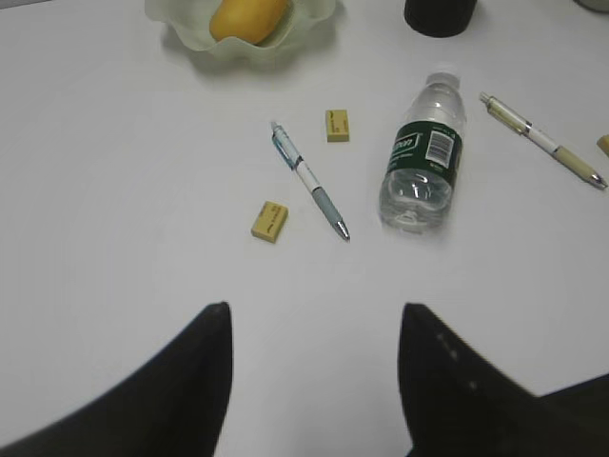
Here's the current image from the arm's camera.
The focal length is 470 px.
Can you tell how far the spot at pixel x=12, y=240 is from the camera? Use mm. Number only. 403
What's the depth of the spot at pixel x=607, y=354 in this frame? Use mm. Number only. 354
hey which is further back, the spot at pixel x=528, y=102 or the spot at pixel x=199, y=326 spot at pixel x=528, y=102
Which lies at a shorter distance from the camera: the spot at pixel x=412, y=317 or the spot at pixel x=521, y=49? spot at pixel x=412, y=317
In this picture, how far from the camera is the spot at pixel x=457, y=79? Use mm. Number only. 448
